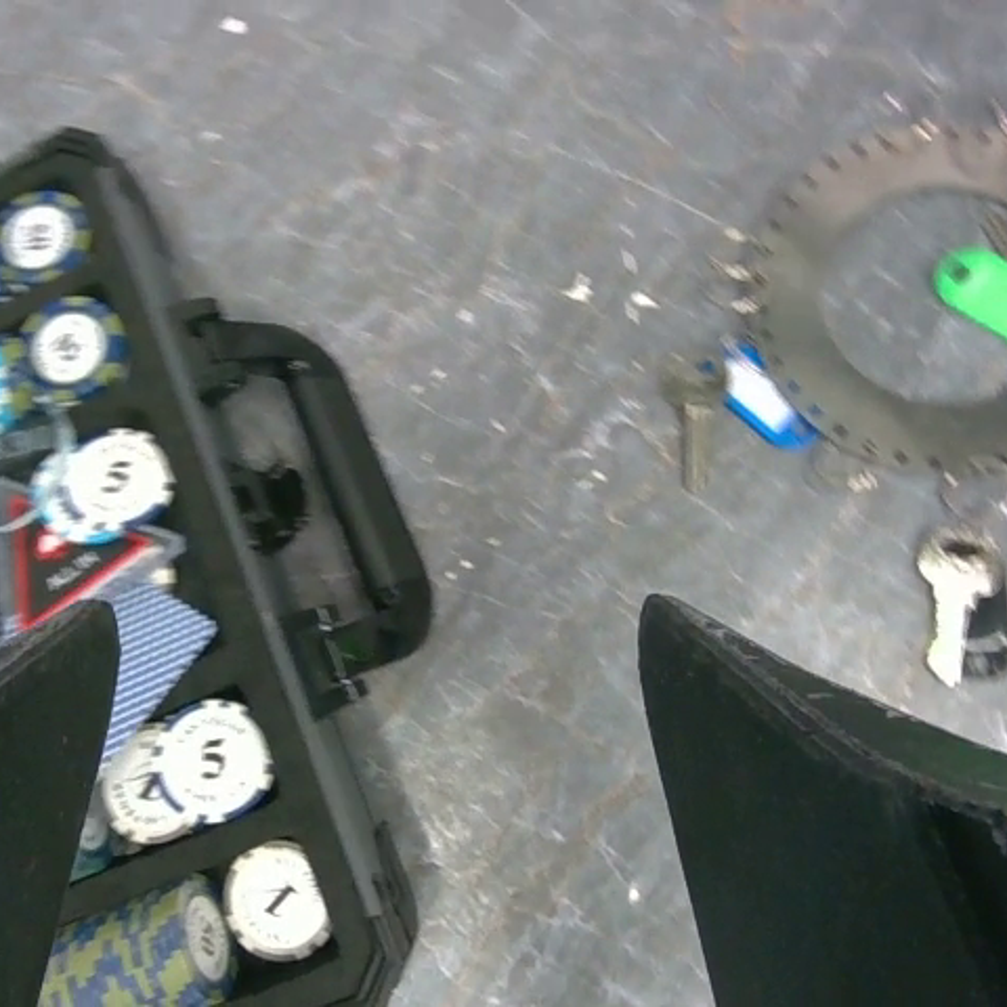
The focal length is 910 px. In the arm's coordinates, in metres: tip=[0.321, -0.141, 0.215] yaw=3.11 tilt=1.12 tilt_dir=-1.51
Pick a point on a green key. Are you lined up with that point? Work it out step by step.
Green key: pixel (984, 288)
Spot straight below the gripper: (482, 673)
Error right in the image ~ 0.188 m
Error up in the image ~ 0.133 m
Image right, in the arm's axes = (cos(yaw), sin(yaw)) = (cos(3.11), sin(3.11)) = (-1.000, 0.032)
Image up, in the arm's axes = (-sin(yaw), cos(yaw)) = (-0.032, -1.000)
Move = error right * image right + error up * image up = 0.188 * (-1.000, 0.032) + 0.133 * (-0.032, -1.000) = (-0.192, -0.127) m
Target = tip + move = (0.321, -0.141) + (-0.192, -0.127) = (0.129, -0.268) m
Distance to move = sqrt((-0.192)**2 + (-0.127)**2) = 0.230 m
Lined up (within 0.02 m)? 0.230 >= 0.02, so no
